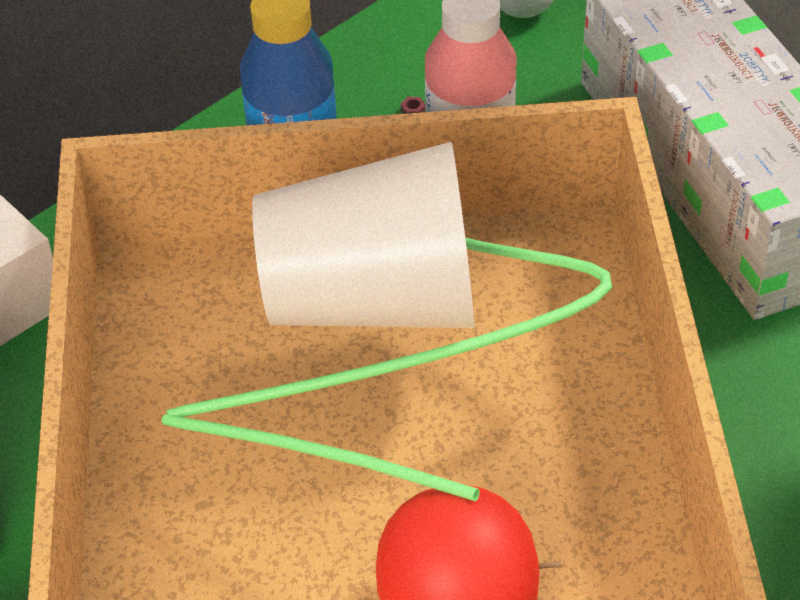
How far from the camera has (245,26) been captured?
1464 millimetres

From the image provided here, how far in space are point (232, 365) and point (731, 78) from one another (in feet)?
0.998

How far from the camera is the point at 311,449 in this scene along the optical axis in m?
0.775

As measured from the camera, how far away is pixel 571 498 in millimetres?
826

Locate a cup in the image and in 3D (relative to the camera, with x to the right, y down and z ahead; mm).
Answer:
[367, 246], at (-15, -24, 782)

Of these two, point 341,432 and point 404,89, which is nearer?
point 341,432

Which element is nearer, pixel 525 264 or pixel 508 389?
pixel 508 389

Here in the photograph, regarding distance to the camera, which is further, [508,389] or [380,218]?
[508,389]

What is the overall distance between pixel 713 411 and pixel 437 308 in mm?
132

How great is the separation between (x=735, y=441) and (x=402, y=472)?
7.50 inches

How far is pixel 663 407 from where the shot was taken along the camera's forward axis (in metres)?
0.855

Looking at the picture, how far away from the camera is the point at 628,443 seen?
0.846m

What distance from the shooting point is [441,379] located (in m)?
0.876

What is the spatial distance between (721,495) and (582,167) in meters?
0.251

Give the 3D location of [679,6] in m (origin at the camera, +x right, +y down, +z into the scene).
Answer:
(0.155, -0.163, 0.961)

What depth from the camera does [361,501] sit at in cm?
82.7

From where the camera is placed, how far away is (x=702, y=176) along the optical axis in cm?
90.7

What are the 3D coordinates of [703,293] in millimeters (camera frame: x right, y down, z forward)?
(160, -3, 915)
